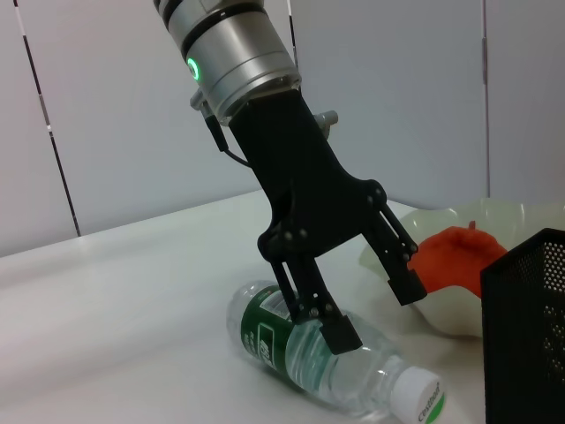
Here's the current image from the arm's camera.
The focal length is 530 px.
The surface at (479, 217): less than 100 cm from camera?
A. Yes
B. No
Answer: A
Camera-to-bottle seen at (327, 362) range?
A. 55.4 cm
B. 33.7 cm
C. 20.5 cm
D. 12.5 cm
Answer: B
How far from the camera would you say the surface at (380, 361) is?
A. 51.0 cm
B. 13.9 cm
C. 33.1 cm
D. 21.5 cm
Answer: C
